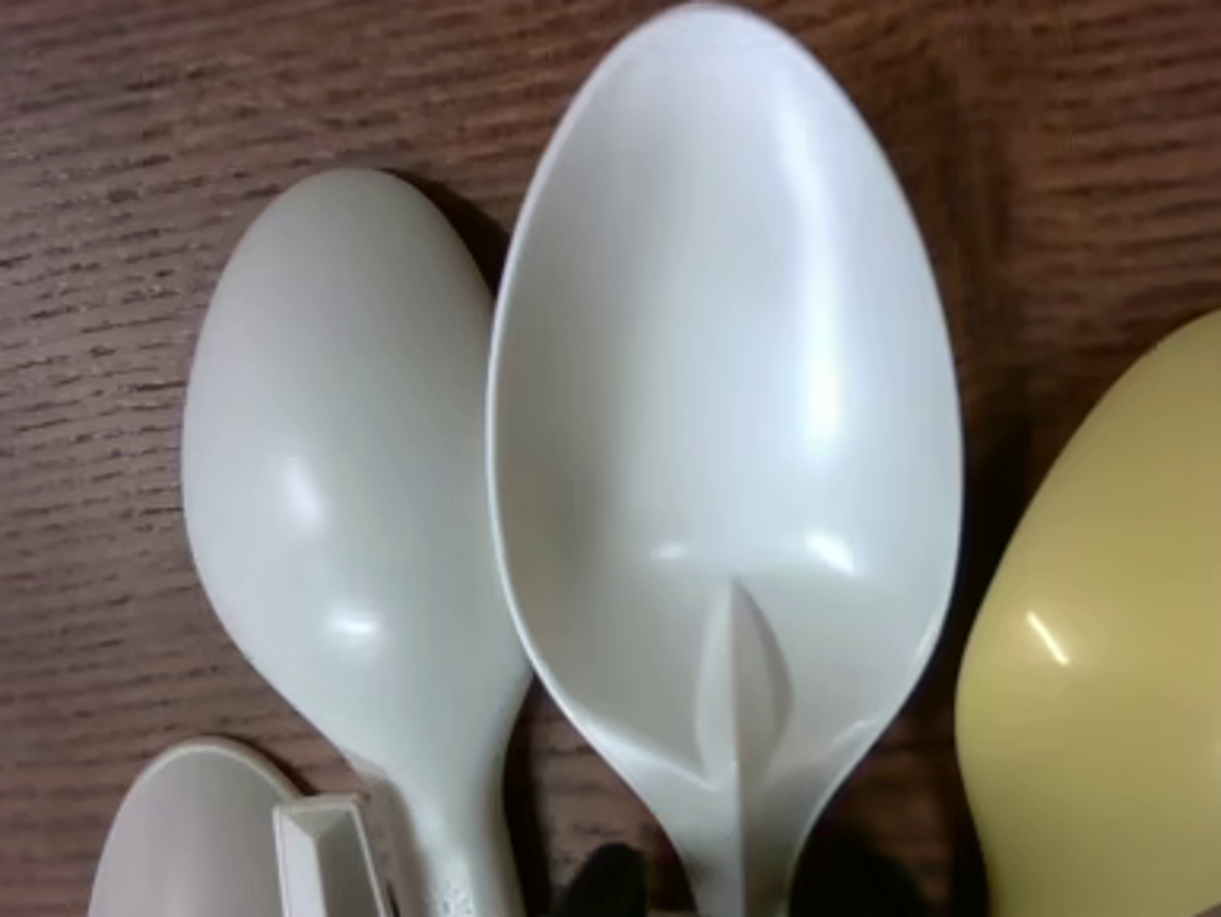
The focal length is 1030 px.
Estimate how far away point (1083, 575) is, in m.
0.077
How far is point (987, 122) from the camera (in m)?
0.085
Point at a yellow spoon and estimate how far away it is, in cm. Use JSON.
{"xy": [1190, 661], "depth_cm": 7.5}
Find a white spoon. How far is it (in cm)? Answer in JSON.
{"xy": [727, 436], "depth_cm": 8.3}
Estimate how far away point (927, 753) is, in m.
0.095
